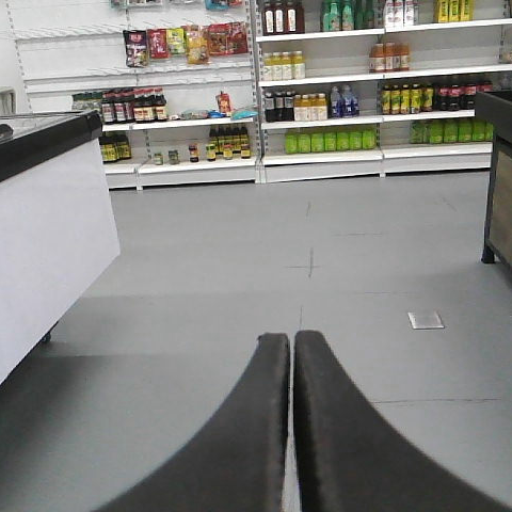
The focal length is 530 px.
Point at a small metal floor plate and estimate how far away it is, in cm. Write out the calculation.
Position in the image: (426, 321)
Edges: (409, 320), (442, 320)
Apparent size = 442 - 409 = 33 px
Physical size ~ 12.0 cm
Distance = focal length * physical size / apparent size = 530 * 12.0 / 33 = 192.7 cm
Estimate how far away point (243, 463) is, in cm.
6.9
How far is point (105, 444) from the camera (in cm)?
147.5
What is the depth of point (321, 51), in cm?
397.8
